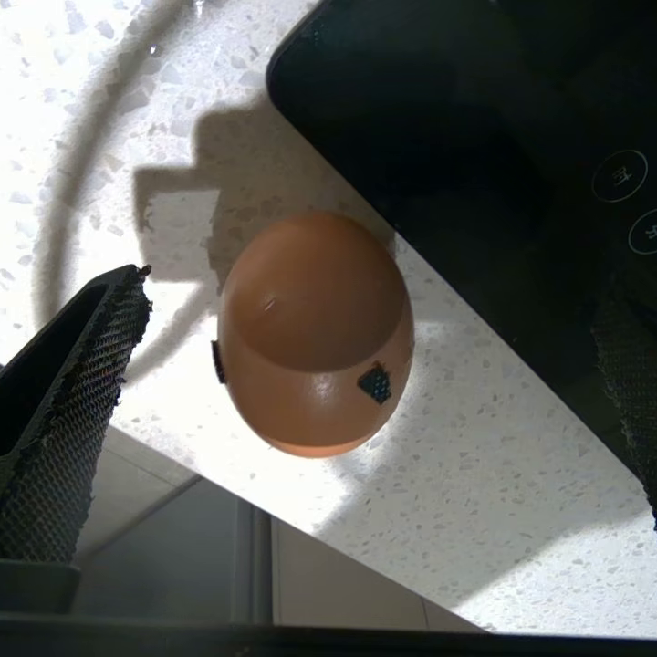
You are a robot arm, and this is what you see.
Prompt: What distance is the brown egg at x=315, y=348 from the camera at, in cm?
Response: It's 11.5 cm away.

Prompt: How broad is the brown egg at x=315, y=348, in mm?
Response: The brown egg at x=315, y=348: about 40 mm.

